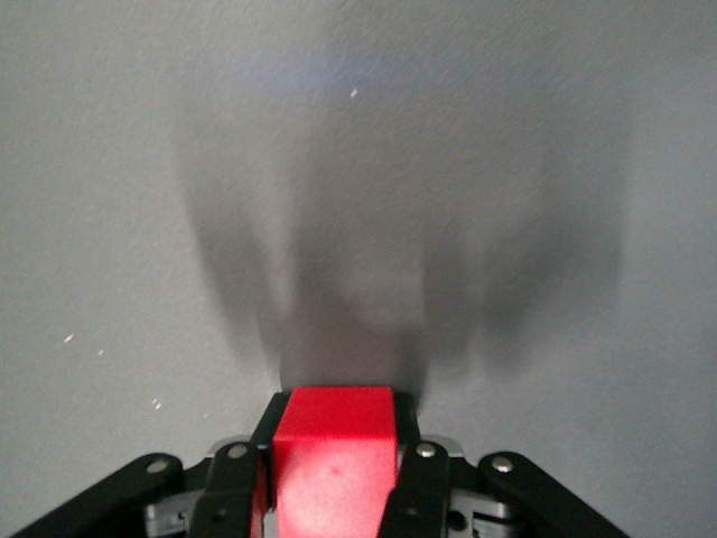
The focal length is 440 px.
**Question:** How much distance lies between the surface at column 185, row 43 and the surface at column 434, row 520, point to point? Round it. Answer in a sentence.
**Answer:** distance from the surface at column 185, row 43 to the surface at column 434, row 520 is roughly 14 centimetres

**Question:** Tell me the distance from the viewpoint to the block. Round it. Answer in a sentence.
**Answer:** From where the picture was taken, the block is about 12 centimetres away.

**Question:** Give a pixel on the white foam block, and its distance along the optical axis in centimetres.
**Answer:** There isn't a white foam block in this view.

**Question:** In this picture, how far from the camera is the surface at column 262, row 119? Round it. Answer in a sentence.
**Answer:** Looking through the camera, the surface at column 262, row 119 is about 13 centimetres away.

